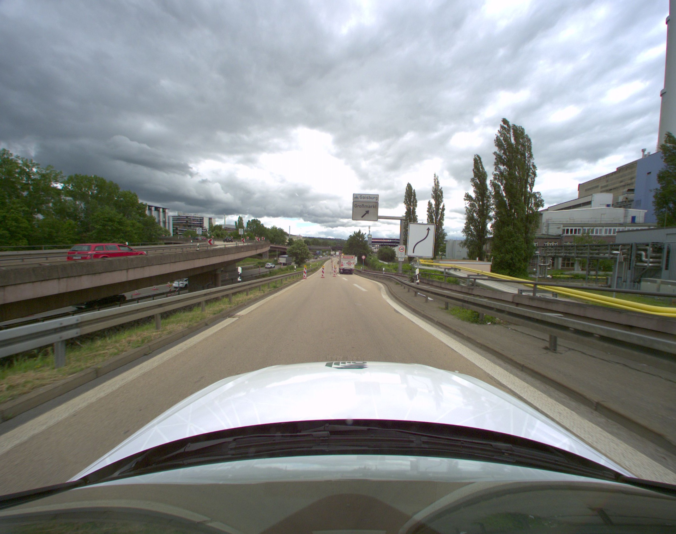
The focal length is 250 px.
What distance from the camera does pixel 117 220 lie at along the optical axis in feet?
172

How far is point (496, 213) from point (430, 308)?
5866cm

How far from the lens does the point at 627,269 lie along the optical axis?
38.9m

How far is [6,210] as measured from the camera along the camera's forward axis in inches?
1712

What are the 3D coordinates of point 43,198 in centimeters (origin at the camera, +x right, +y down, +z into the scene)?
(-5975, -1319, 5059)

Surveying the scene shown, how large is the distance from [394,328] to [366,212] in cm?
2183

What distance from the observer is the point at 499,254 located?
54.4 m

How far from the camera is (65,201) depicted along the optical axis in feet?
173

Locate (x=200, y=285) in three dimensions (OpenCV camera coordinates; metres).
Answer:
(-17.29, 2.40, 30.74)

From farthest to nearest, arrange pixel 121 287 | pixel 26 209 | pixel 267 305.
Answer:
pixel 26 209 → pixel 121 287 → pixel 267 305

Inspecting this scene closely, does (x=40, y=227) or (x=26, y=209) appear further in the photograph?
(x=40, y=227)

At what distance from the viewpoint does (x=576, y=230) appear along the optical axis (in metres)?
76.8

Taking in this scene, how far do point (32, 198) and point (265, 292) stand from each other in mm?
68661

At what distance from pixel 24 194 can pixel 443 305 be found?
264 feet

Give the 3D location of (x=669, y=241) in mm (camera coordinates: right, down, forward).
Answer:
(45149, -3211, 34947)

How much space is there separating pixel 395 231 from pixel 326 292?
17.0ft

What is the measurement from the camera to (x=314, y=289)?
16243 mm

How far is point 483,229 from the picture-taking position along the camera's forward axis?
6706cm

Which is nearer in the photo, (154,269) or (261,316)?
(261,316)

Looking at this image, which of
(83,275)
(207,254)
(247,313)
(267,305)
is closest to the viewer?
(247,313)

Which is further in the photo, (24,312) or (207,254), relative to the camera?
(207,254)

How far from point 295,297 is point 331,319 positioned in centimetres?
519

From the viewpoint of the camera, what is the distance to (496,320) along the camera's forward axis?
6307 mm
